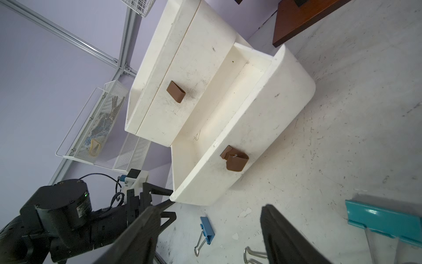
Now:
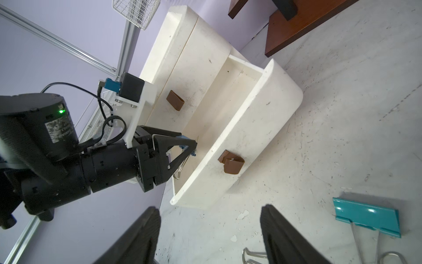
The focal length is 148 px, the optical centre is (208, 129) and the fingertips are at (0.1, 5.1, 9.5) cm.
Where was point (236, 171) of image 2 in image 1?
[239, 168]
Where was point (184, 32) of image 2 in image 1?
[185, 17]
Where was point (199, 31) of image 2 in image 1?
[202, 16]
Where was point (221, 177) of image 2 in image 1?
[223, 174]
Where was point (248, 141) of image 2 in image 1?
[253, 136]
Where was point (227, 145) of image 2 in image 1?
[230, 140]
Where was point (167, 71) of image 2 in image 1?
[167, 60]
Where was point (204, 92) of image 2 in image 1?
[207, 83]
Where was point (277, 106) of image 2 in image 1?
[287, 99]
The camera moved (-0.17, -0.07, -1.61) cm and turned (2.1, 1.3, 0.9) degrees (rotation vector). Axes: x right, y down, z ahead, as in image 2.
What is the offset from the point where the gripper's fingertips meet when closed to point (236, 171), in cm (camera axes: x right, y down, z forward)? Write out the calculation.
In image 1: (239, 168)
Lens distortion: small
With the camera's turn undone = (239, 168) rotated by (-2.1, -1.3, -0.9) degrees = (236, 173)
Disparity in y = 173 - 171 = 2 px, too small to triangulate
Depth ≈ 22.5 cm
Right of the camera ≈ 4.2 cm
Down from the camera ≈ 5.9 cm
Offset = (right, down, depth) - fingertips = (4.2, 5.9, 22.5) - (0.1, 5.1, 9.5) = (4.1, 0.8, 13.0) cm
Between the fingers? no
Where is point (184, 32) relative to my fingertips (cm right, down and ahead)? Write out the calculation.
In image 1: (185, 17)
Lens distortion: small
With the camera's turn undone = (185, 17) rotated by (-2.1, -1.3, -0.9) degrees = (181, 25)
Disparity in y = 25 - 32 = -7 px, too small to triangulate
Depth ≈ 24.6 cm
Right of the camera ≈ -4.1 cm
Down from the camera ≈ -15.0 cm
Offset = (right, down, depth) - fingertips = (-4.1, -15.0, 24.6) - (0.1, 5.1, 9.5) = (-4.2, -20.1, 15.1) cm
Between the fingers? no
